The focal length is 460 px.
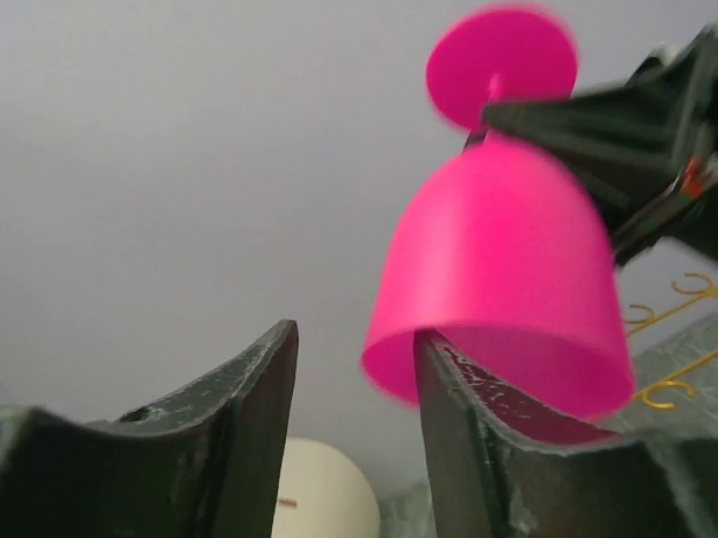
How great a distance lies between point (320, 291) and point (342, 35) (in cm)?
34.5

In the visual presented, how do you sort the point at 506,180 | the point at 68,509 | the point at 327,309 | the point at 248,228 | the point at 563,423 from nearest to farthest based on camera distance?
the point at 68,509, the point at 563,423, the point at 506,180, the point at 248,228, the point at 327,309

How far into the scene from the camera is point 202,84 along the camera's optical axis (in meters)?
0.553

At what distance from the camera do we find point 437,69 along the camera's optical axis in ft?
0.770

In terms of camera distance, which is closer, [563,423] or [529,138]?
[563,423]

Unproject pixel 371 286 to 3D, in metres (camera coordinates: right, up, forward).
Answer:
(0.019, -0.027, 0.695)

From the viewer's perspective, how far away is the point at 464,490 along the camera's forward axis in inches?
3.20

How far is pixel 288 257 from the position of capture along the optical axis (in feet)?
2.120

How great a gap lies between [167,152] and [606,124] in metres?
0.511

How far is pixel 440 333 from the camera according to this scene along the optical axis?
5.77 inches

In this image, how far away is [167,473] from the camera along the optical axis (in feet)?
0.171

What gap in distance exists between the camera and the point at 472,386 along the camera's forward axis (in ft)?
0.305

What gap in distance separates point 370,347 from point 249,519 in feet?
0.220

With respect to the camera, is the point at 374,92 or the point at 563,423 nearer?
the point at 563,423

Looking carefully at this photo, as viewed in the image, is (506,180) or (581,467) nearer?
(581,467)

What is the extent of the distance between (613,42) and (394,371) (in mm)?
752

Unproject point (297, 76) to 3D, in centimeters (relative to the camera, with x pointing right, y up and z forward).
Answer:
(-7.9, 24.6, 58.4)

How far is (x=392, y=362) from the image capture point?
0.500 ft

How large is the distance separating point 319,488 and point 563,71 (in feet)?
1.672

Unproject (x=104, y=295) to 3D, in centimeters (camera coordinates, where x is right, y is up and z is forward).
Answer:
(-32.7, -3.5, 58.3)

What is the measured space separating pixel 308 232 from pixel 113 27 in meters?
0.329

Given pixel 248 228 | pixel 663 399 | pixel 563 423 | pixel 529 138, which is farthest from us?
pixel 663 399

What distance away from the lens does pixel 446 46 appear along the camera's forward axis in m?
0.225
